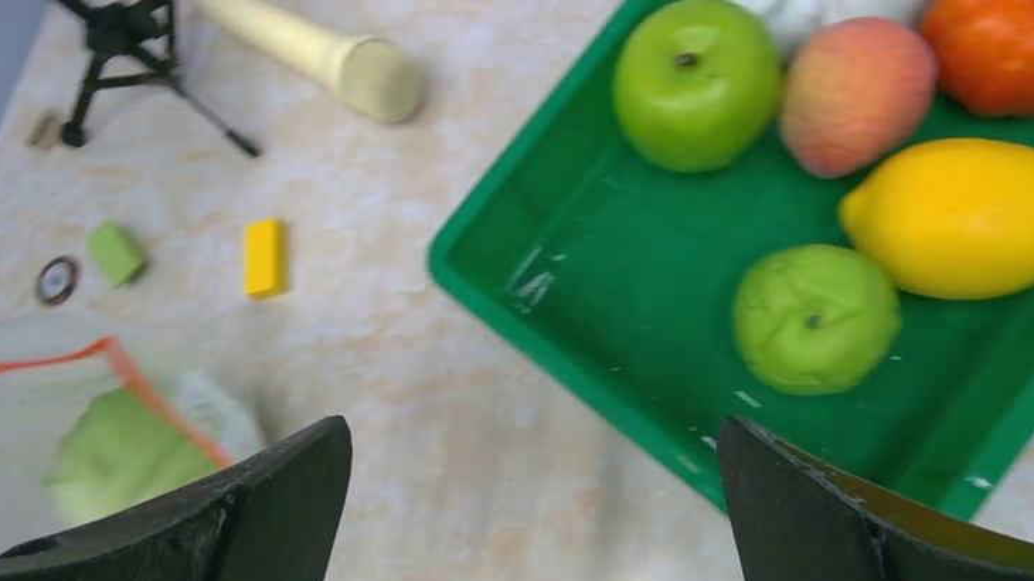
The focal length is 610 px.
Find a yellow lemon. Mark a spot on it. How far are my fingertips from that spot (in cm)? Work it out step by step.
Where the fingertips would meet: pixel (533, 429), depth ≈ 14.9 cm
Yellow lemon: pixel (972, 213), depth ≈ 23.2 cm
Ahead = object depth - fingertip depth = 23.2 - 14.9 = 8.3 cm
Right of the fingertips ≈ 16.6 cm
Down from the fingertips ≈ -7.1 cm
Straight-line distance = √(ahead² + right² + down²) = √(8.3² + 16.6² + (-7.1)²) = 19.9 cm
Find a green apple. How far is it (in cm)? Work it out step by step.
Position in the image: (697, 78)
Edge pixels: (614, 86), (781, 86)
Apparent span = 781 - 614 = 167 px
True span ≈ 7.5 cm
Distance from the camera = focal length × true span / apparent span = 610 × 7.5 / 167 = 27.4 cm
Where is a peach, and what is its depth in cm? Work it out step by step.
Position in the image: (864, 67)
Edge pixels: (805, 44), (901, 140)
Apparent span = √((901 - 805)² + (140 - 44)²) = 136 px
True span ≈ 6.0 cm
Distance from the camera = focal length × true span / apparent span = 610 × 6.0 / 136 = 26.9 cm
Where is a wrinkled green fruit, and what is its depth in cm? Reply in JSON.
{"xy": [131, 459], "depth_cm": 29.4}
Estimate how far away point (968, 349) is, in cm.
27.4
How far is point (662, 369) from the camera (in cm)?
31.2
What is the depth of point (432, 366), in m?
0.353
